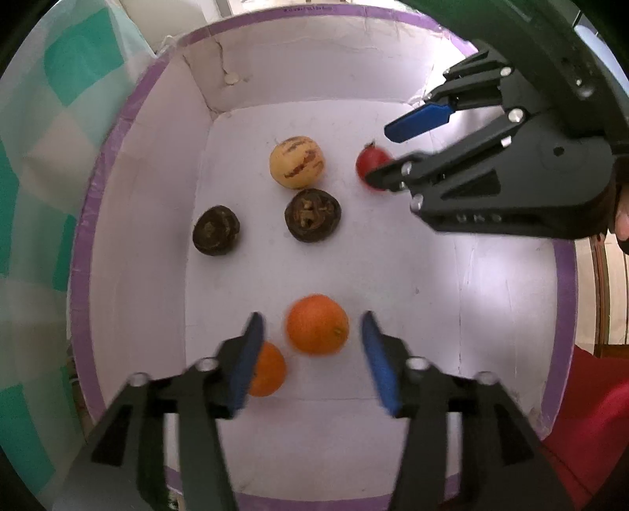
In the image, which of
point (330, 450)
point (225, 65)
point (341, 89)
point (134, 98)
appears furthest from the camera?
point (341, 89)

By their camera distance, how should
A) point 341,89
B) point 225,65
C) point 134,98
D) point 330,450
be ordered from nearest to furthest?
point 134,98, point 330,450, point 225,65, point 341,89

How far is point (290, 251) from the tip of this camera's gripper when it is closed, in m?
0.063

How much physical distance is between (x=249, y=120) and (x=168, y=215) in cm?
12.4

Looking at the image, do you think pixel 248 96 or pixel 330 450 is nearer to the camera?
pixel 330 450

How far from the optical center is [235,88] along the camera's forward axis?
0.603 feet

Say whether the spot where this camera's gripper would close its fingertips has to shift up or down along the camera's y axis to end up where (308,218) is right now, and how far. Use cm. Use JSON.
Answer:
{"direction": "up", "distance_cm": 6.1}

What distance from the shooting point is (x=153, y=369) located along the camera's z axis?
12.4 cm

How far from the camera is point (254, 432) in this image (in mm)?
140

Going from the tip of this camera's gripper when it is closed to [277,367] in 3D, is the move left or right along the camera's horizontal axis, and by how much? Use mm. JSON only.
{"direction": "left", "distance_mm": 21}

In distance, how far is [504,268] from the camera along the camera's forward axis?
13.2 centimetres

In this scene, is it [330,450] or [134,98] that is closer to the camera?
[134,98]

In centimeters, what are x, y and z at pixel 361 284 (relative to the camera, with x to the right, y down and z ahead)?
(3.5, 1.9, 16.9)

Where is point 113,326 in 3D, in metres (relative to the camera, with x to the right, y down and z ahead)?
(-0.112, 0.038, 0.097)

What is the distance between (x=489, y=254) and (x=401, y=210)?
3.09 inches

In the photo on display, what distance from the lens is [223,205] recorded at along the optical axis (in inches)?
7.43

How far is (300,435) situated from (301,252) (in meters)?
0.136

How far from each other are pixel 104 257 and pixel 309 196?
0.138 m

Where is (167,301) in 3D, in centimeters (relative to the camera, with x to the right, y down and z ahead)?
(-10.6, 3.2, 15.3)

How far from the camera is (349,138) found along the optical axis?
0.640ft

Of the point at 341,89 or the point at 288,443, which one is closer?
the point at 288,443

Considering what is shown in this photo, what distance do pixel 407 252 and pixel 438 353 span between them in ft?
0.270

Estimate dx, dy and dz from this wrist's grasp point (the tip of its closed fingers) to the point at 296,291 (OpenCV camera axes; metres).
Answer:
(-0.011, -0.011, 0.040)

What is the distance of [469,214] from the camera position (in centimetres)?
6.9

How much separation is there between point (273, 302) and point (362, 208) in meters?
0.097

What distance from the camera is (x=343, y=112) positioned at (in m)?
0.202

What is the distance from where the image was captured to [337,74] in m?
0.176
